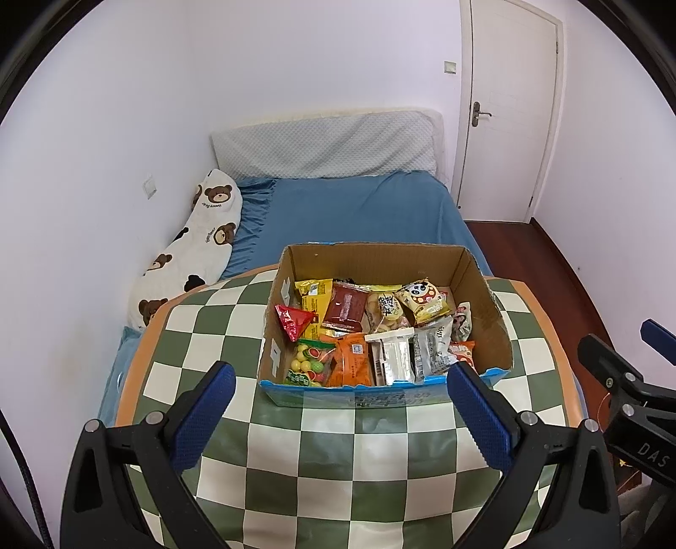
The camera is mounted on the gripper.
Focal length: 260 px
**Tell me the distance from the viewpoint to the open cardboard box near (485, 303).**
0.346 metres

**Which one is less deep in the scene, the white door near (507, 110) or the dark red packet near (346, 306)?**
the dark red packet

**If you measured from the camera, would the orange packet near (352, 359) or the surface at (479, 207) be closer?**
the orange packet near (352, 359)

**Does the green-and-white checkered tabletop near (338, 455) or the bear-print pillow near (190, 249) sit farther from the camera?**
the bear-print pillow

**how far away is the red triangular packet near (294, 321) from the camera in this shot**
0.348 metres

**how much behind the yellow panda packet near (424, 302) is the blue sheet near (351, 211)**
0.805 metres

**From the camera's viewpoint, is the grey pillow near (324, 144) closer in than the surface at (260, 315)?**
no

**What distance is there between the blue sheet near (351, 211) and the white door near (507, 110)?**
1.307 metres

